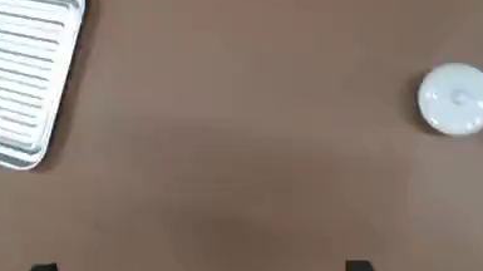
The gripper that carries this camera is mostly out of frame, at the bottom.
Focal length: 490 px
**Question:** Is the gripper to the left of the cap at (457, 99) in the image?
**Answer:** Yes.

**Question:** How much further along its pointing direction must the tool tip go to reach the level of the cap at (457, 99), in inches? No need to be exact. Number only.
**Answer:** 8

